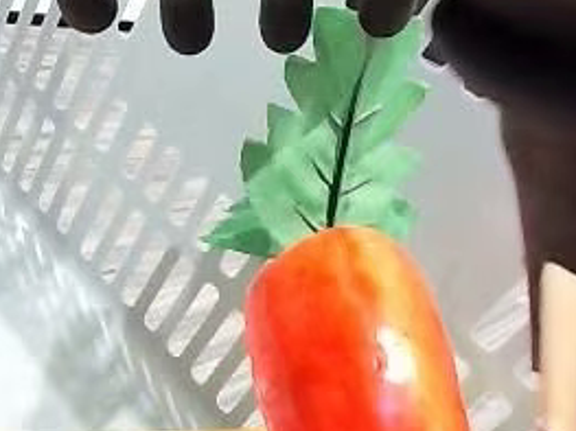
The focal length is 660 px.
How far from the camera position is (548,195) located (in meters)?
0.07

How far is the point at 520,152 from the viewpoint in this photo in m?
0.07

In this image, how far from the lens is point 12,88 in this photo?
28.5cm

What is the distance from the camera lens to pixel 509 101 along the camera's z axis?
0.07 meters

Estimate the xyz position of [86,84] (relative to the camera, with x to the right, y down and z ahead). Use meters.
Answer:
(-0.083, -0.054, 0.265)

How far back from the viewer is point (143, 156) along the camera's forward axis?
0.26 metres

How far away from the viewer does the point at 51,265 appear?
0.28m

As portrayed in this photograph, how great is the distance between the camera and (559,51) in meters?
0.06

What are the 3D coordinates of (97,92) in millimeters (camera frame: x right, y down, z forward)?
(-78, -50, 264)

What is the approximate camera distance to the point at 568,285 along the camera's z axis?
0.08m

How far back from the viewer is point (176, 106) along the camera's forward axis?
9.72 inches

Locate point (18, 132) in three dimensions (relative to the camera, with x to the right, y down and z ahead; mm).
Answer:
(-121, -37, 288)
